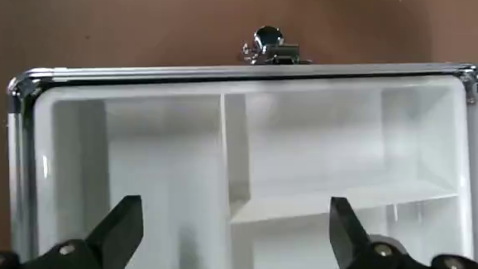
Before approaching the case, the arm must first move 4 mm to the left and 10 mm up.
Along the camera's viewing axis, the case is 199 mm out.
